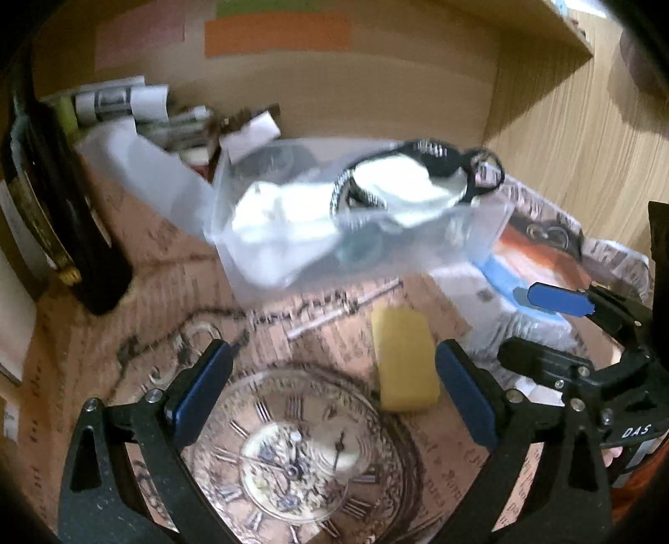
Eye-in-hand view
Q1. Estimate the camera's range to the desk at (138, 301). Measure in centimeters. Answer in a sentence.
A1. The depth at the desk at (138, 301) is 18.1 cm.

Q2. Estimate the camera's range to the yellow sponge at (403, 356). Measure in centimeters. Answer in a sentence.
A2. The depth at the yellow sponge at (403, 356) is 13.6 cm.

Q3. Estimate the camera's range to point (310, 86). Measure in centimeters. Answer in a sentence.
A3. The depth at point (310, 86) is 30.4 cm.

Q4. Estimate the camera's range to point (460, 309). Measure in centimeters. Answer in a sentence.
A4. The depth at point (460, 309) is 19.8 cm.

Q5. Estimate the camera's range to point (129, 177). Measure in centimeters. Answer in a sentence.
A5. The depth at point (129, 177) is 17.3 cm.

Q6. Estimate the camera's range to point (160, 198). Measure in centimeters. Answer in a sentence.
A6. The depth at point (160, 198) is 20.1 cm.

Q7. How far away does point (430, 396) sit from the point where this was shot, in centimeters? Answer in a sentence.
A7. The z-distance from the camera to point (430, 396) is 11.9 cm.

